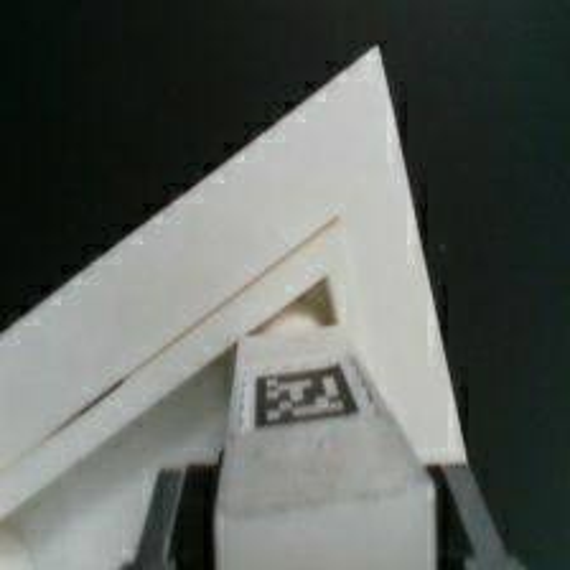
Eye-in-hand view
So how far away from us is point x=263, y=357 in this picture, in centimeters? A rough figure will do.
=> 9 cm.
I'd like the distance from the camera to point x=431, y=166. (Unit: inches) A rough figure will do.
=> 6 in.
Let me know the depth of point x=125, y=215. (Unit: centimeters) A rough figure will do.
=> 14 cm.
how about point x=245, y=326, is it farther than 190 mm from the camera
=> Nope.
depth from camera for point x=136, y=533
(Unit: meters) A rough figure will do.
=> 0.15 m.
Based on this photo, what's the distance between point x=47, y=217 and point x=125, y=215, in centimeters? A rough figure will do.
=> 3 cm.
